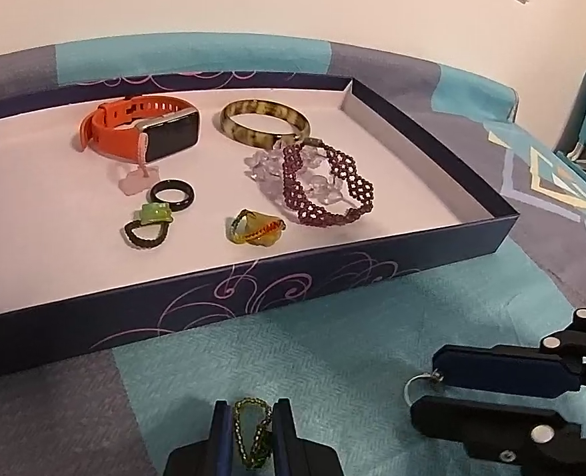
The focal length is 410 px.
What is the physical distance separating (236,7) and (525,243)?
0.996 feet

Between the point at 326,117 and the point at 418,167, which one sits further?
the point at 326,117

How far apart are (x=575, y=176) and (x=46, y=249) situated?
1.813ft

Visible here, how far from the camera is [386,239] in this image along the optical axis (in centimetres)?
16.4

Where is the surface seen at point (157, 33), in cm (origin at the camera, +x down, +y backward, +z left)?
(-18.1, -30.8, 10.9)

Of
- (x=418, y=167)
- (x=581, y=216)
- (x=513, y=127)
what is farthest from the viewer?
(x=513, y=127)

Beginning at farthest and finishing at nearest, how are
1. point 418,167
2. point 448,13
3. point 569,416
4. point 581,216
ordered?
point 448,13, point 581,216, point 418,167, point 569,416

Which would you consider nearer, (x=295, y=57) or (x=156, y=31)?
(x=156, y=31)

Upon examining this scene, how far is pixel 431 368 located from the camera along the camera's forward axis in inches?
6.21

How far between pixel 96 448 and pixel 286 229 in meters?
0.132

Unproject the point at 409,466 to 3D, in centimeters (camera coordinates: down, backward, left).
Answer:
(7.7, -12.3, -4.3)

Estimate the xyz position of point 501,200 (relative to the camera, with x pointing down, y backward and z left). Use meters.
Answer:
(-0.027, -0.229, -0.128)

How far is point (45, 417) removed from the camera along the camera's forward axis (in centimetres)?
10.5

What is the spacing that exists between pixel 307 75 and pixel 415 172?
4.44 inches

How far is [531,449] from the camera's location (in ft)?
0.310

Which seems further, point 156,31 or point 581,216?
point 581,216

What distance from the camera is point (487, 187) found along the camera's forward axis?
9.37 inches

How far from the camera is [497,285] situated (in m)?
0.213

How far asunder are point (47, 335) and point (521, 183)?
381 millimetres

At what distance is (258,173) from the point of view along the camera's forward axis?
0.738 feet

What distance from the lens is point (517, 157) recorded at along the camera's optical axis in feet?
1.294

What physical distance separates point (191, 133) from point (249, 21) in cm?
18.0

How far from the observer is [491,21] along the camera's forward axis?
0.471 m
